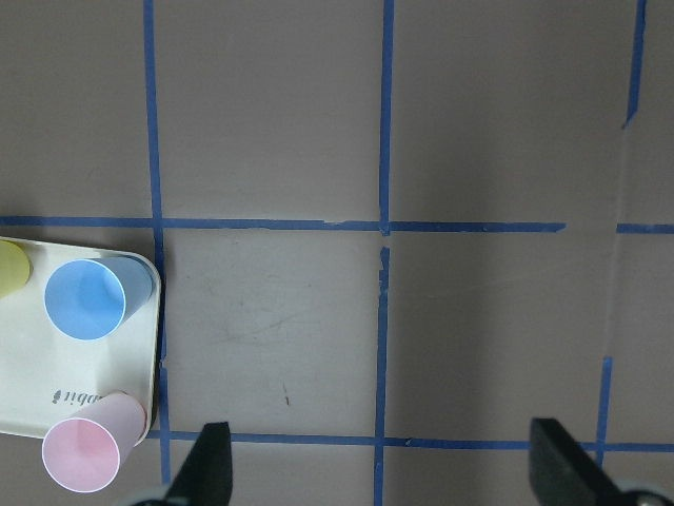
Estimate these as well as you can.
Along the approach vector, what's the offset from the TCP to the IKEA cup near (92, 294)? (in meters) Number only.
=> 0.340
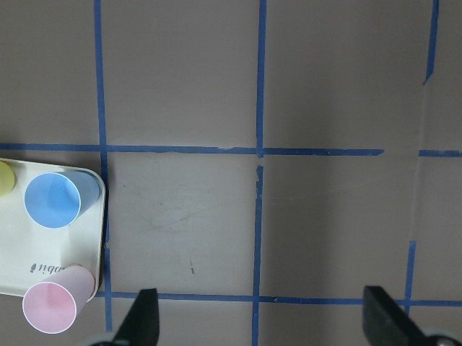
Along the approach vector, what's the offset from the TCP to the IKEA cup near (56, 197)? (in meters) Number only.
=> 0.334
